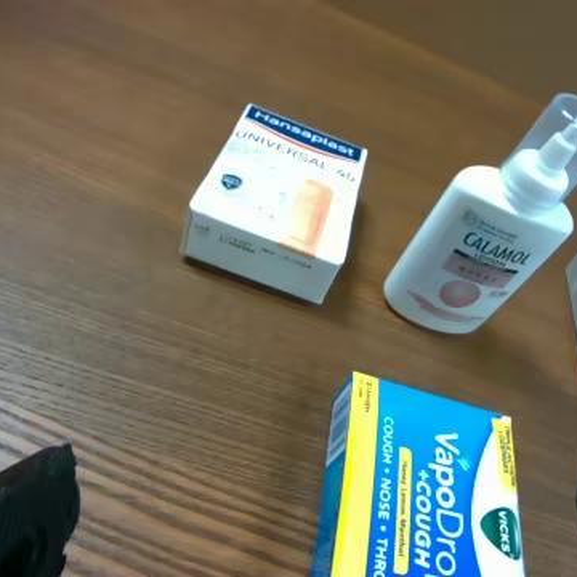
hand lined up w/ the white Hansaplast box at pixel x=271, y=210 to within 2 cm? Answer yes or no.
No

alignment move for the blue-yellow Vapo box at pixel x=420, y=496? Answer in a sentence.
To line the gripper up with the blue-yellow Vapo box at pixel x=420, y=496, it should move 3.6 cm right and 9.0 cm down.

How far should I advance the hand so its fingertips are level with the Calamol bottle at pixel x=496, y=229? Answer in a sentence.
The fingertips would come level with the Calamol bottle at pixel x=496, y=229 after a forward move of 15.7 cm.

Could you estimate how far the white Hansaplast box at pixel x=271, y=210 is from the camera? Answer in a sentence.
The estimated depth of the white Hansaplast box at pixel x=271, y=210 from the camera is 26.3 cm.

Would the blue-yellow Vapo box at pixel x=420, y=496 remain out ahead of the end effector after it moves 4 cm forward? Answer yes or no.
Yes

